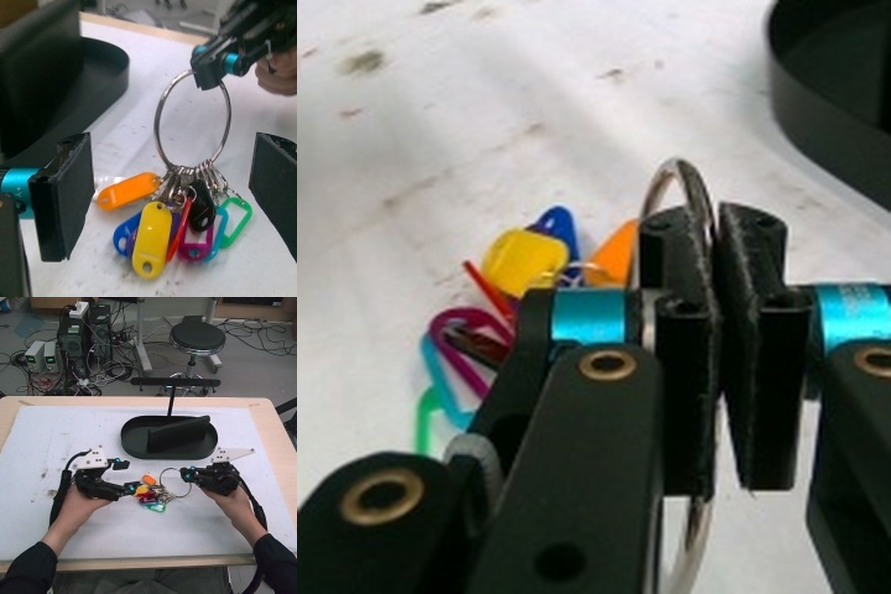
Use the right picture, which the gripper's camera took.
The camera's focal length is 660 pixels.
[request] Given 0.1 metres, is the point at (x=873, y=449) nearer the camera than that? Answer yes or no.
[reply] yes
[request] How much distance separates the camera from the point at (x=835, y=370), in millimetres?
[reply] roughly 72 millimetres
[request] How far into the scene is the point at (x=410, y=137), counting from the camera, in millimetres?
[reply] roughly 313 millimetres
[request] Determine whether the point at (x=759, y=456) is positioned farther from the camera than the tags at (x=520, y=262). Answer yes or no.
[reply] no
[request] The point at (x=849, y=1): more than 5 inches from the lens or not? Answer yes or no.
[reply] yes
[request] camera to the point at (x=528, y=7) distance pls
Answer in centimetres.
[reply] roughly 38.6 centimetres
